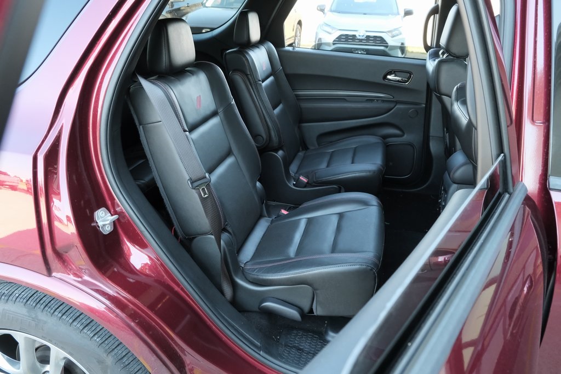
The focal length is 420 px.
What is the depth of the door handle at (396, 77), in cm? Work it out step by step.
Edge pixels: (383, 75), (411, 78)
Physical size ≈ 15.3 cm
Apparent size = sqrt((411 - 383)^2 + (78 - 75)^2) = 28 px
Distance from the camera = focal length * physical size / apparent size = 420 * 15.3 / 28 = 229.5 cm
